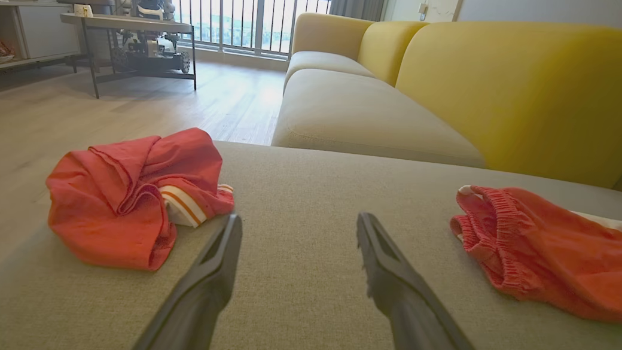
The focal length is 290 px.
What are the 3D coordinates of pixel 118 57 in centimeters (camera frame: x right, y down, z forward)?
(-159.5, -97.7, 231.6)

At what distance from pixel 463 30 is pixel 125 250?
1.258 metres

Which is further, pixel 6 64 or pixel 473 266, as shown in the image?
pixel 6 64

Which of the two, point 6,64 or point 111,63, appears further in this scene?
point 111,63

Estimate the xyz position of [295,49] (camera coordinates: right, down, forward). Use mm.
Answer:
(-143, -1143, 2674)

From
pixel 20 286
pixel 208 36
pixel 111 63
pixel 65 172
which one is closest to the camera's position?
pixel 20 286

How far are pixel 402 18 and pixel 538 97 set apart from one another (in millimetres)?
2144

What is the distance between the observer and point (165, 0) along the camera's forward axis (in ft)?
7.731

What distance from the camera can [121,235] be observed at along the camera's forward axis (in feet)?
0.833

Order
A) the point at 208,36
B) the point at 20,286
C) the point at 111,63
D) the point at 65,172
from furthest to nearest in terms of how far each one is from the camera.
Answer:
the point at 208,36 → the point at 111,63 → the point at 65,172 → the point at 20,286

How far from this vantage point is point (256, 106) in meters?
2.078

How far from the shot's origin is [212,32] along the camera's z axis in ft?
11.191

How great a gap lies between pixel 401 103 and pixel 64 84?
2.263m

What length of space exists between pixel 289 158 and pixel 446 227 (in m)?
0.249

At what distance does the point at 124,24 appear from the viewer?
164.8cm

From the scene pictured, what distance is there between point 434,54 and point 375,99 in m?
0.372

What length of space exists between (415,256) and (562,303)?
0.437 feet

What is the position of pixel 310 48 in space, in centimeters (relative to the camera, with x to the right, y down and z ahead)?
(-0.7, -113.7, 262.9)

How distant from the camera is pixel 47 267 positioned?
0.241m

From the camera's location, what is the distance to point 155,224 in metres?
0.270

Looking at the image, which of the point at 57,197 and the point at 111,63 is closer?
the point at 57,197

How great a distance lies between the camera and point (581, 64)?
63.7 centimetres

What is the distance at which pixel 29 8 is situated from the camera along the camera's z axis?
1711 mm
